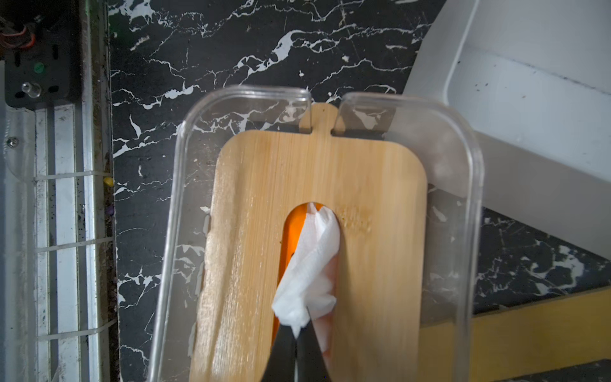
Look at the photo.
The forward offset of the slotted wooden lid located at (380, 231) from the gripper's fingertips along the gripper's pointing direction is 23mm.
The vertical component of the slotted wooden lid located at (380, 231)'s offset from the gripper axis, in the wrist image, is 26mm up.
With respect to the fingers, the slotted wooden lid located at (380, 231) is located on the right.
